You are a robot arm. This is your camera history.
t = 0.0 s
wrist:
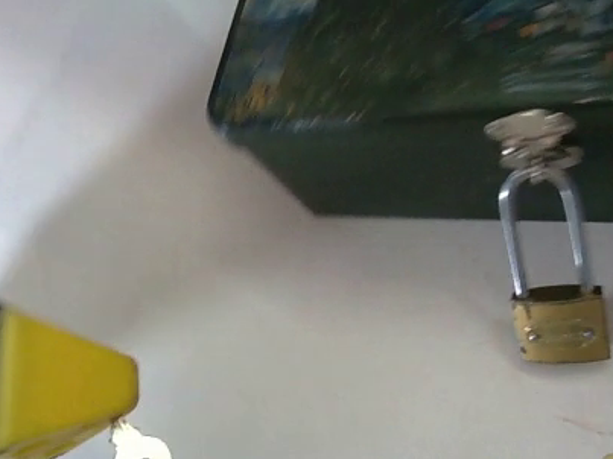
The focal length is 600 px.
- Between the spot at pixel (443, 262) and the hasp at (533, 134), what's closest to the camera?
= hasp at (533, 134)
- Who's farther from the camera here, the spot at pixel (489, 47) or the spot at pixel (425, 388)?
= spot at pixel (425, 388)
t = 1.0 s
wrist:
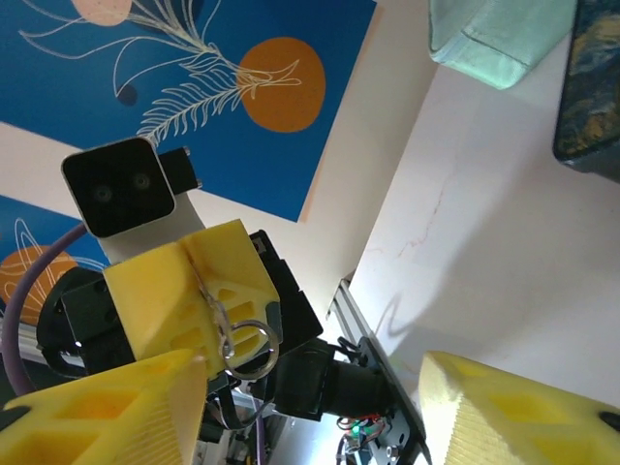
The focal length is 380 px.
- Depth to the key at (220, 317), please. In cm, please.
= 11.8
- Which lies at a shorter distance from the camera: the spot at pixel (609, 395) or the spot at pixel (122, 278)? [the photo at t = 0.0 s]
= spot at pixel (609, 395)
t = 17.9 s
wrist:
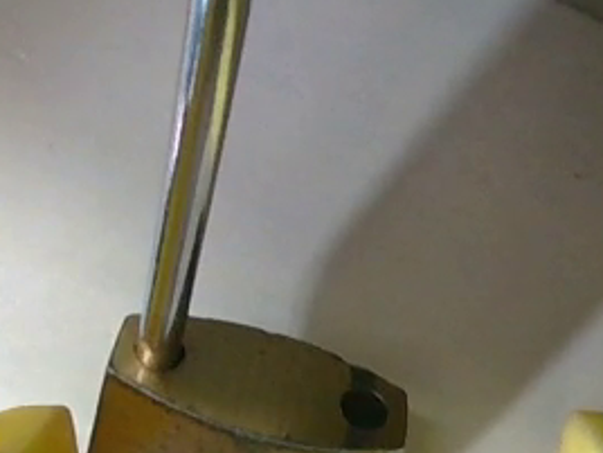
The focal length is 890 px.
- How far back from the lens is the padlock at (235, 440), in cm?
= 8.5
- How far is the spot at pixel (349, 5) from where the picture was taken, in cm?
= 10.1
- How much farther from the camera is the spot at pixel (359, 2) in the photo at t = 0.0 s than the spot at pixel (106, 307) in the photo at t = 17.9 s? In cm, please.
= 10.7
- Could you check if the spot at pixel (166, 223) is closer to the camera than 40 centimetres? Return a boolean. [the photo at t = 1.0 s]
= True
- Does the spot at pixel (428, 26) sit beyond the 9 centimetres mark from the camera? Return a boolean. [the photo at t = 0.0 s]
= True
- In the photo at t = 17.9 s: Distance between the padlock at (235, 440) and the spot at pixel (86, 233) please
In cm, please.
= 4.3
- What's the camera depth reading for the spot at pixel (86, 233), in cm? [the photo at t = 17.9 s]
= 11.7
